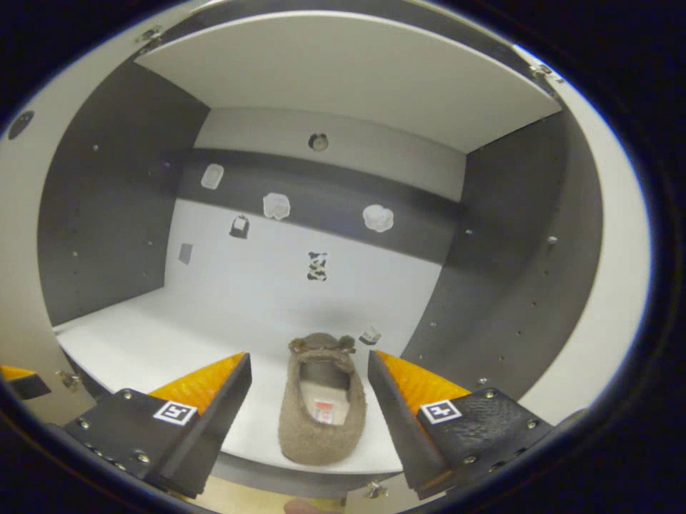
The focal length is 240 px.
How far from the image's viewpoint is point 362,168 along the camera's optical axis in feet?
1.096

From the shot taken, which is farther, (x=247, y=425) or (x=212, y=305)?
(x=212, y=305)

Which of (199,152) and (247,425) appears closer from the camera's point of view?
(247,425)

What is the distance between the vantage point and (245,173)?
0.329 m

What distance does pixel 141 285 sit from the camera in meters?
0.291

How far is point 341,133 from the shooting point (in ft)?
1.057

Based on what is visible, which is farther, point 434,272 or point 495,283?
point 434,272

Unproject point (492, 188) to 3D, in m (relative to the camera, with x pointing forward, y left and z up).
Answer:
(0.247, -0.204, 0.102)

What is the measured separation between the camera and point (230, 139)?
12.40 inches

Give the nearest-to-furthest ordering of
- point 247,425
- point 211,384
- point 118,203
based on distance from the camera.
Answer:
point 211,384 < point 247,425 < point 118,203

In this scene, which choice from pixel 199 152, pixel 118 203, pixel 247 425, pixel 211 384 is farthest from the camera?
pixel 199 152

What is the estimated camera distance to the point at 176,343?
23.2 centimetres

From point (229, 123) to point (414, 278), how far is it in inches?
17.63

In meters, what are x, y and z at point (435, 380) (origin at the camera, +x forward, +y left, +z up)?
(0.104, -0.055, -0.077)

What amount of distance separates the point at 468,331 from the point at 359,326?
0.194m

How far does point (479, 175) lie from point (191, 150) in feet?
1.611

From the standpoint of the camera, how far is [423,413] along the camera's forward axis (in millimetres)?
69

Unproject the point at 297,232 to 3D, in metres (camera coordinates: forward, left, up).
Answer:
(0.350, 0.070, 0.044)

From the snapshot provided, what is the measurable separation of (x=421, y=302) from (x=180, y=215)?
0.463 m

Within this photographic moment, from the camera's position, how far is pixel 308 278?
36.4cm

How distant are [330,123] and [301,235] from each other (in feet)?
0.723

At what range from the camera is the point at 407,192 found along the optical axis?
1.118 feet

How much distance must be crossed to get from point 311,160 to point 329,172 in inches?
1.38
